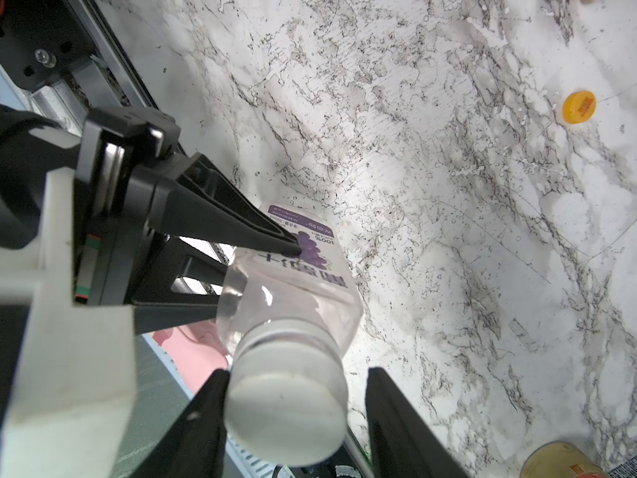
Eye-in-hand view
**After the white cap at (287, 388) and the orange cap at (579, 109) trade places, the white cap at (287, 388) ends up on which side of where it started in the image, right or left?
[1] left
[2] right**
2

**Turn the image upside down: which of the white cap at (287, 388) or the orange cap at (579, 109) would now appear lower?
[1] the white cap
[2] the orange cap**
2

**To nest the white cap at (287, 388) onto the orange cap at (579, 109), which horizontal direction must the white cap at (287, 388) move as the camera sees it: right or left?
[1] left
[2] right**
2

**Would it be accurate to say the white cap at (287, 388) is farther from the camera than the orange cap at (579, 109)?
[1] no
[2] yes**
1

